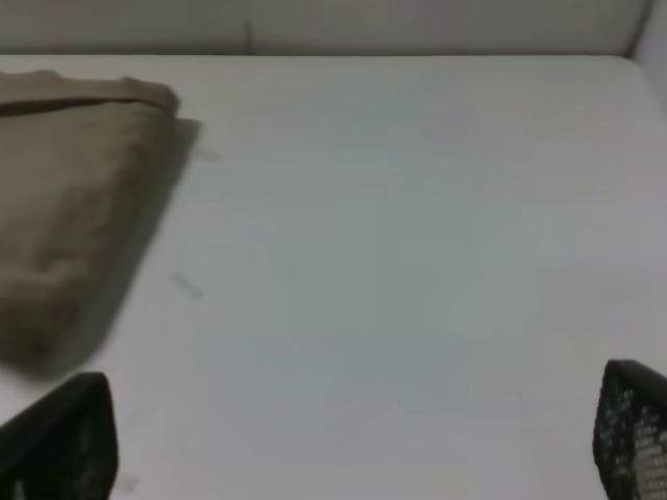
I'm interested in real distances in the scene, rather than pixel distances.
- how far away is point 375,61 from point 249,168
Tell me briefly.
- Straight-line distance, point 249,168 to point 375,61: 20.3 cm.
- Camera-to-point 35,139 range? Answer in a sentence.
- The camera sees point 35,139 at a depth of 55.9 cm.
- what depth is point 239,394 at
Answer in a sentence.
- The depth of point 239,394 is 41.2 cm.
